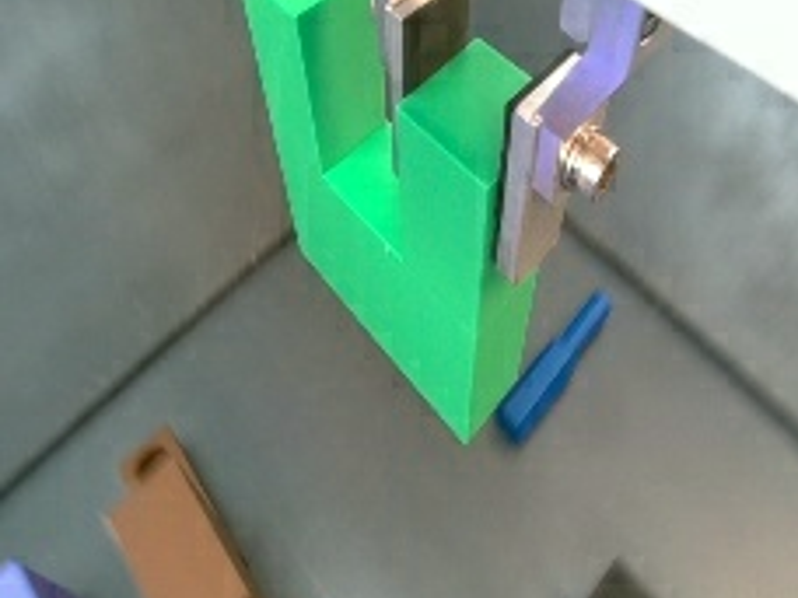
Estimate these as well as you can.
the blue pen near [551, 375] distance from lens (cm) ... 34
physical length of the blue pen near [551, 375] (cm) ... 10
